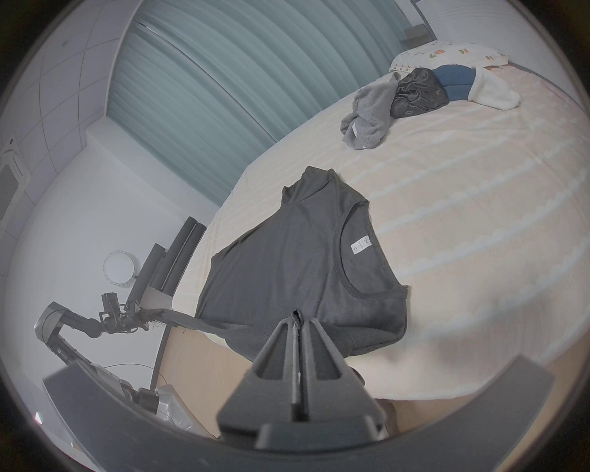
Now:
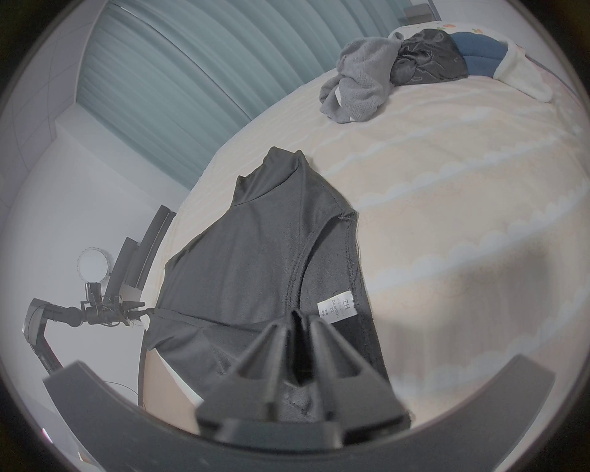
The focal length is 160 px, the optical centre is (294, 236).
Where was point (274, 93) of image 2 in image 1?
[294, 116]
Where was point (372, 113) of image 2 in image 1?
[377, 143]
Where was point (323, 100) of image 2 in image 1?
[343, 131]
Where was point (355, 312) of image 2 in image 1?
[370, 244]
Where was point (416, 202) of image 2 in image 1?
[399, 192]
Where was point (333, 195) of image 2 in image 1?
[355, 193]
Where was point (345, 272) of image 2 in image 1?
[364, 228]
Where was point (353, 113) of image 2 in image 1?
[365, 143]
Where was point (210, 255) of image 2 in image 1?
[267, 239]
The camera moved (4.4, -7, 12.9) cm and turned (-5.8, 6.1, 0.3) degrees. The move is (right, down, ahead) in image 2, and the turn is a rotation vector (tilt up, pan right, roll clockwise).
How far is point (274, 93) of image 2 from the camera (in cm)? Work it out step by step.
In image 1: (294, 116)
Lens distortion: too large to triangulate
Estimated depth ≈ 109.3 cm
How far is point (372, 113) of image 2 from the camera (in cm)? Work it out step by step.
In image 1: (377, 143)
Lens distortion: too large to triangulate
Estimated depth ≈ 20.3 cm
